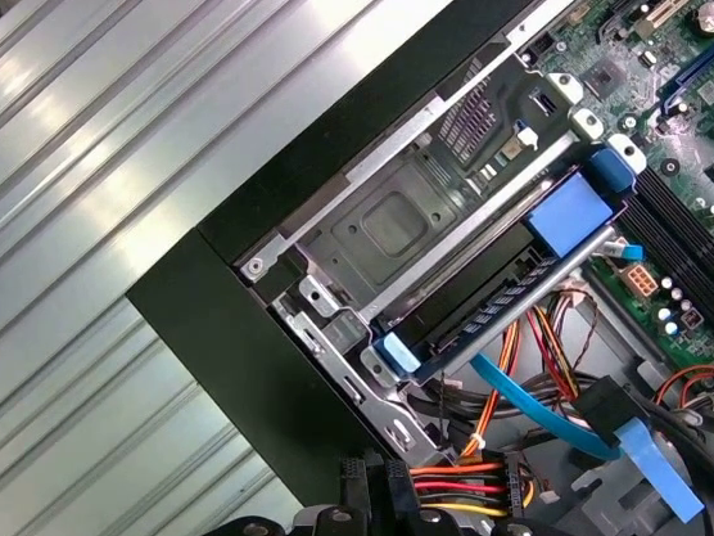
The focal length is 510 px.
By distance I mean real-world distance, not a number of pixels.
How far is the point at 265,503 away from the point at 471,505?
225 millimetres

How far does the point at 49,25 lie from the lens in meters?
0.36

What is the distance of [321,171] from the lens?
17.9cm

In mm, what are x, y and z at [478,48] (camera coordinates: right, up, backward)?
(42, 77, -181)

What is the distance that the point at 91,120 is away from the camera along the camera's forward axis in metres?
0.36

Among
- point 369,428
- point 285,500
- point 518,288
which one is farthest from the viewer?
point 285,500

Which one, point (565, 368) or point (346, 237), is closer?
point (565, 368)

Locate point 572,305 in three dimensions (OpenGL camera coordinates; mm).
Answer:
(138, -24, -327)

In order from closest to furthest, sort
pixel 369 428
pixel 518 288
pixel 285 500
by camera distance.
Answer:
pixel 369 428 → pixel 518 288 → pixel 285 500

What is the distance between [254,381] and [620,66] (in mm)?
315

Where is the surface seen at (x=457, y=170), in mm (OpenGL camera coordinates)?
(67, 65, -345)

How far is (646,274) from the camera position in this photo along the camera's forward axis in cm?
32.1

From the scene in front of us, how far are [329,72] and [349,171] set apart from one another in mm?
204

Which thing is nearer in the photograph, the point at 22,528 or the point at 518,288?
the point at 518,288

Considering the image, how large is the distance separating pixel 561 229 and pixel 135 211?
28.9 centimetres

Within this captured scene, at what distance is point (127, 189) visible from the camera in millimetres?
359

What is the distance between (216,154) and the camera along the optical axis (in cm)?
36.0

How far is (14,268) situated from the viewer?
0.36 m

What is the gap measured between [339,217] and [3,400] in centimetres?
27.6

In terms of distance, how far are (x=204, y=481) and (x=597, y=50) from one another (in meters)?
0.40

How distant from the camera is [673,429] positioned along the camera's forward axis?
0.27 m

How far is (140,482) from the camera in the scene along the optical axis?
349 mm
